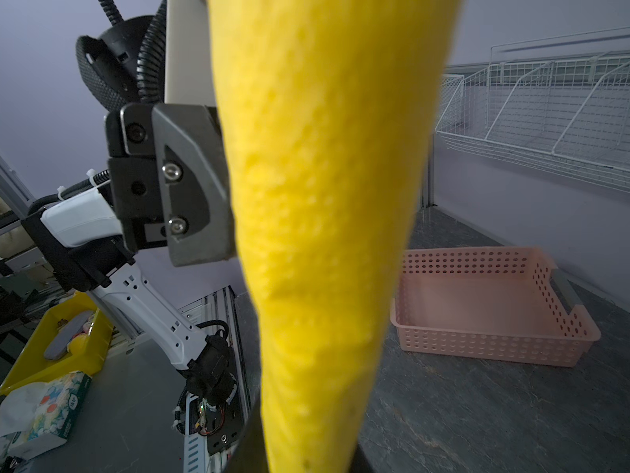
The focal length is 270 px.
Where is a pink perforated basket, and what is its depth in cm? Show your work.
Position in the image: (486, 302)
Endpoints: (492, 359), (503, 246)
Size in the image = √((503 - 492)² + (359 - 246)²) = 114 px
Actual size ≈ 22.8 cm
Distance = focal length · actual size / size in the image = 270 · 22.8 / 114 = 54.0 cm
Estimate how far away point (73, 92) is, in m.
0.539
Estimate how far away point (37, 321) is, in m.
0.999
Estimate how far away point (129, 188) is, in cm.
13.3
